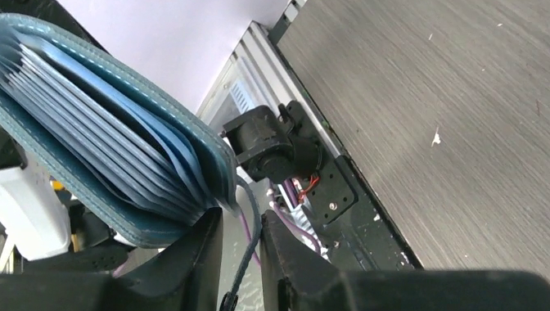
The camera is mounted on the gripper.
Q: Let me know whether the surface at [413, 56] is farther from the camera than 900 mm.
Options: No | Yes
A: No
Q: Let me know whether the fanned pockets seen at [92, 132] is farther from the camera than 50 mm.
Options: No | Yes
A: Yes
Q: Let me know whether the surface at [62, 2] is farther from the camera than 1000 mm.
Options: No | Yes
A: No
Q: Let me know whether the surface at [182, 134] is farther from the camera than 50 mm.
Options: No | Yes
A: Yes
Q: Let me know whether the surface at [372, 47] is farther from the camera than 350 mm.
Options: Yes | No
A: Yes
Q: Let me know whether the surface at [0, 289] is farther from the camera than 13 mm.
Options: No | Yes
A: Yes
